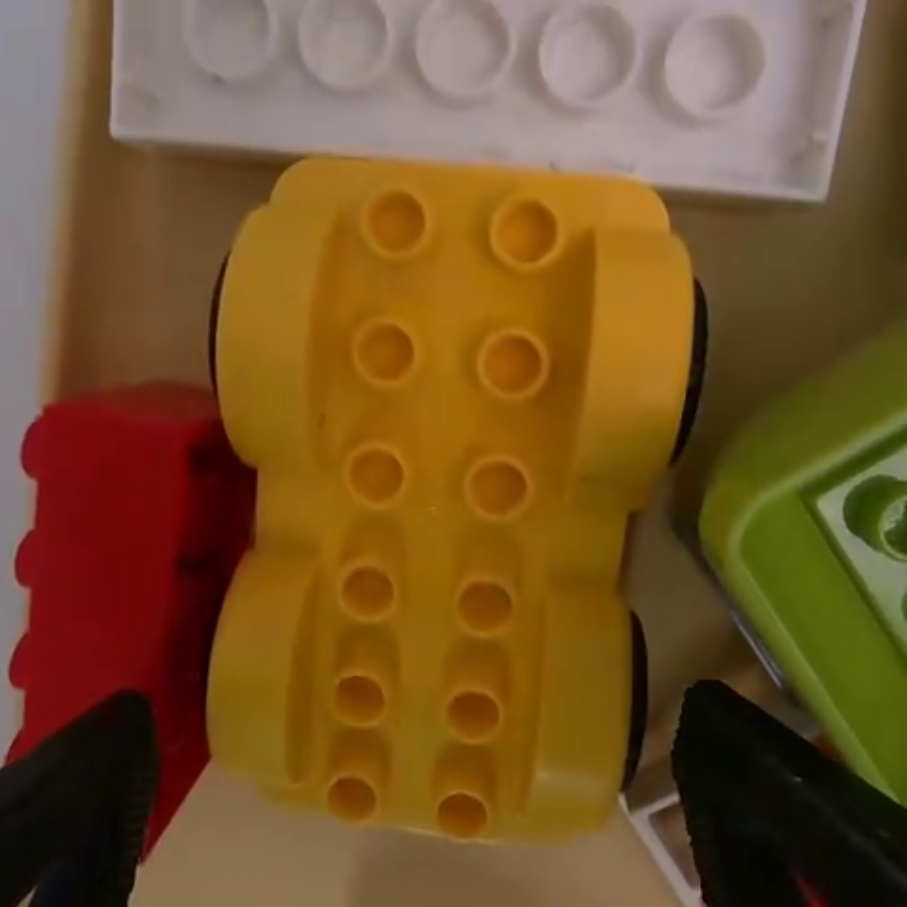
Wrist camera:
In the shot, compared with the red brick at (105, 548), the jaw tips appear lower.
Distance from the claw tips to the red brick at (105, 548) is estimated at 4.7 centimeters.
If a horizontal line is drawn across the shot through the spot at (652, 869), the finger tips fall above it.
